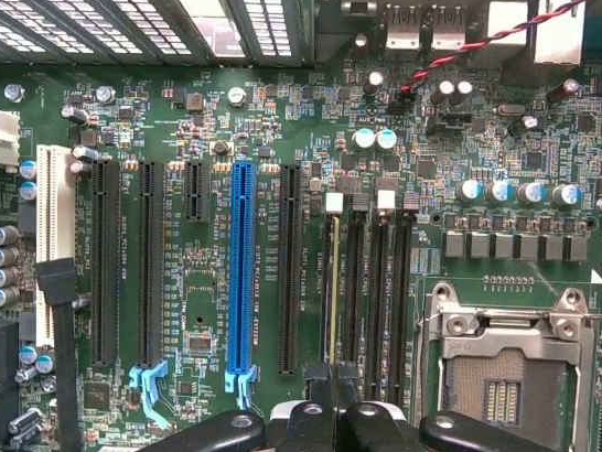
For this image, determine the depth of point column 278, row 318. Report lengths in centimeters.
19.0
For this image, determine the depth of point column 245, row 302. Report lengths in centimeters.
18.5
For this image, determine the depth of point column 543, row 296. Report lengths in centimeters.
18.8
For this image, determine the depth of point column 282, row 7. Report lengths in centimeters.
13.5
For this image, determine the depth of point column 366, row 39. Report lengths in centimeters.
17.7
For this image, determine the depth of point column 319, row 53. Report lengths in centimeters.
18.7
